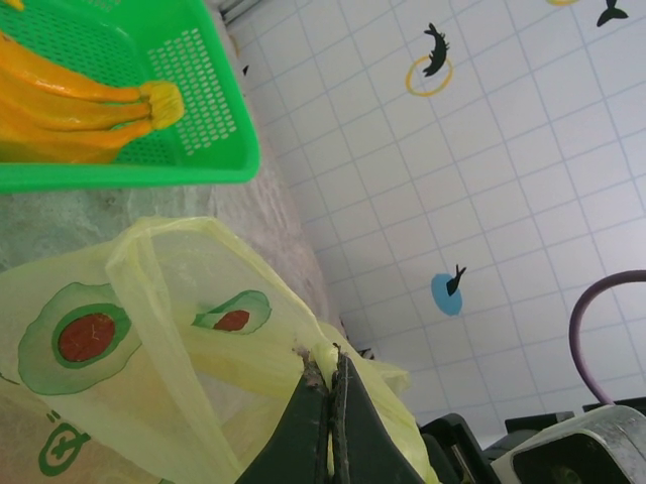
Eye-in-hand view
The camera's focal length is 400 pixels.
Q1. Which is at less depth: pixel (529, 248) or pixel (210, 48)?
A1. pixel (210, 48)

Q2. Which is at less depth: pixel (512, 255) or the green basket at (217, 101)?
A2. the green basket at (217, 101)

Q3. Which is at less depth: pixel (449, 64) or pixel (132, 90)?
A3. pixel (132, 90)

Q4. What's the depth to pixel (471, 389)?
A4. around 75.3 cm

